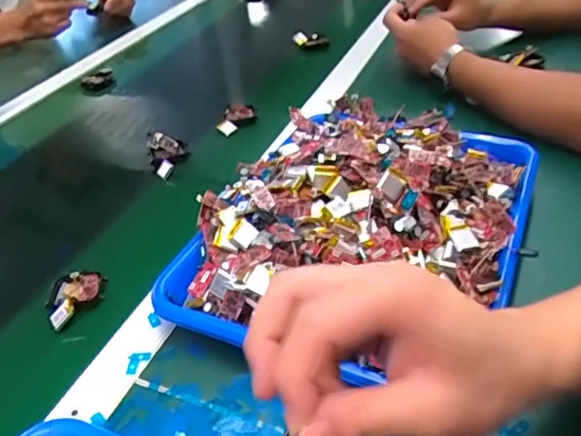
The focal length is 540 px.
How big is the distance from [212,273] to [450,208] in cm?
19.5

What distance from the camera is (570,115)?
21.52 inches

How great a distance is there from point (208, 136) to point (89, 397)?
1.209 ft

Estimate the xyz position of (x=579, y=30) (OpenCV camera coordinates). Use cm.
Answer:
(42.6, -27.6, 80.3)

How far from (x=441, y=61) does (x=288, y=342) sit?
0.57 metres

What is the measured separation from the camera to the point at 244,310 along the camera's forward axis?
1.295 ft

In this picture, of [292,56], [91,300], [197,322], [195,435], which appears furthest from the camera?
[292,56]

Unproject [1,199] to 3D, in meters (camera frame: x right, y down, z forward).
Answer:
(-0.363, -0.023, 0.670)

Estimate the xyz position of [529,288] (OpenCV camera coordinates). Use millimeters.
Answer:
(328, 96, 747)

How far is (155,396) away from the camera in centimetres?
37.5

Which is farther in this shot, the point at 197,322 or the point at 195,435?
the point at 197,322

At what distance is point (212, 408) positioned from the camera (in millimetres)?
365

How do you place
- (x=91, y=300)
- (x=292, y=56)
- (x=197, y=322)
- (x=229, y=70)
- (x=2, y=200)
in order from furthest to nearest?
1. (x=229, y=70)
2. (x=292, y=56)
3. (x=2, y=200)
4. (x=91, y=300)
5. (x=197, y=322)

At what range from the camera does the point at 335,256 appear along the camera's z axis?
0.38 m

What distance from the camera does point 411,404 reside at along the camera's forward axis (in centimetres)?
21.1

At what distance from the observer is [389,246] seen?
1.272ft

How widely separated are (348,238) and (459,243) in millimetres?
83

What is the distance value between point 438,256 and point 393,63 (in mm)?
447

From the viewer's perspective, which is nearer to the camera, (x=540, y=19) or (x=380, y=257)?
(x=380, y=257)

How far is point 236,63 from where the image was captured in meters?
1.34

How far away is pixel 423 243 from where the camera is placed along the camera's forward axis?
40.6cm

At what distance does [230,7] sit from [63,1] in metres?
0.48
